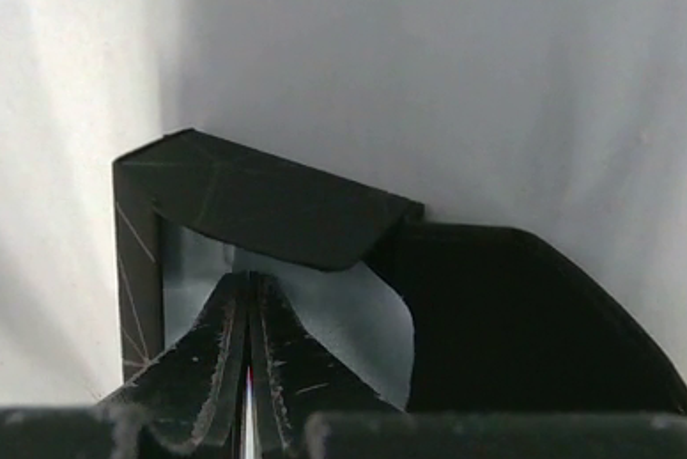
The cloth located at (374, 319) - right of the hand or not?
Yes.
Guess how far the case located at (264, 204) is from the lens. Tell me briefly.
Approximately 12.0 centimetres.
Please report the left/right offset of the case located at (264, 204) from the gripper. Tell me briefly.
Should be 0.3 centimetres to the right.
